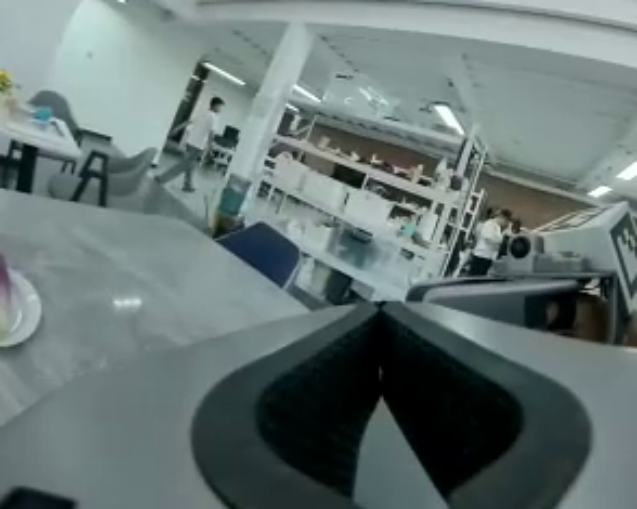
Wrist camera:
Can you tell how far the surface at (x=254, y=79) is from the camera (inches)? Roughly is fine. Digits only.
211

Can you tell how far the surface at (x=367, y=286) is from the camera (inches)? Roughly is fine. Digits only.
116

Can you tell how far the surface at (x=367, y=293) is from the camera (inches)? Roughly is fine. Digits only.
116

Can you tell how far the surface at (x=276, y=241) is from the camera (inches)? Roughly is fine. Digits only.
42

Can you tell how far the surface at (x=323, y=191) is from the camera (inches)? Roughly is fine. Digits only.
113

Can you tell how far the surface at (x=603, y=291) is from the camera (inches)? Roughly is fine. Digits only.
7

